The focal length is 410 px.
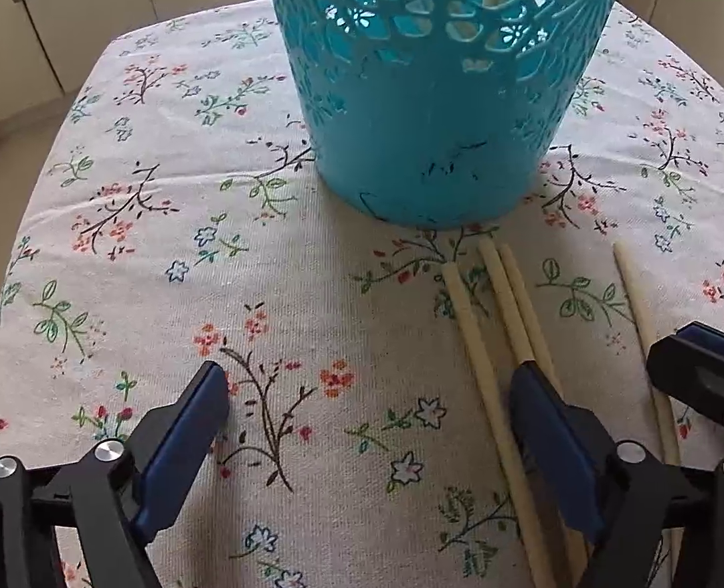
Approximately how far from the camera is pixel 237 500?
4.11 inches

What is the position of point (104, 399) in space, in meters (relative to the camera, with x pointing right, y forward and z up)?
(-0.088, 0.118, -0.038)

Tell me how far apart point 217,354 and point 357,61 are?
0.322 feet

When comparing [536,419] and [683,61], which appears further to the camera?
[683,61]

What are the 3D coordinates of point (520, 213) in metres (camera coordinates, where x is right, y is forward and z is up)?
(0.064, 0.156, 0.032)

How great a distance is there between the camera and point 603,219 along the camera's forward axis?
0.499 feet

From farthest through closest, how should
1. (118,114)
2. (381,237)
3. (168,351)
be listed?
1. (118,114)
2. (381,237)
3. (168,351)

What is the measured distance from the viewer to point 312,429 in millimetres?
116

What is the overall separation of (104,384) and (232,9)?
0.293m

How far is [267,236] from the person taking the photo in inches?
5.96

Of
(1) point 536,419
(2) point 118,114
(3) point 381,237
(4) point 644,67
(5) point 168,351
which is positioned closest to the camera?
(1) point 536,419

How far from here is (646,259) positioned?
14.2 centimetres

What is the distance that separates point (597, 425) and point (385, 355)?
0.220ft

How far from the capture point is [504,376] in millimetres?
122

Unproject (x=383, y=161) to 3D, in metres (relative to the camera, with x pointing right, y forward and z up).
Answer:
(0.007, 0.127, 0.042)

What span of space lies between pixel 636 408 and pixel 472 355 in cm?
6.2

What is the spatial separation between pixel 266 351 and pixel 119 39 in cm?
31.1

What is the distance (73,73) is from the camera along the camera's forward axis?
82.8cm

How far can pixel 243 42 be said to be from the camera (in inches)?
9.06

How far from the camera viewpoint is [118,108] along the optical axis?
199 mm

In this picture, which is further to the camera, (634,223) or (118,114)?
(118,114)

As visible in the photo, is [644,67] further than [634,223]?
Yes

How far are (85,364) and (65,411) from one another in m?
0.019
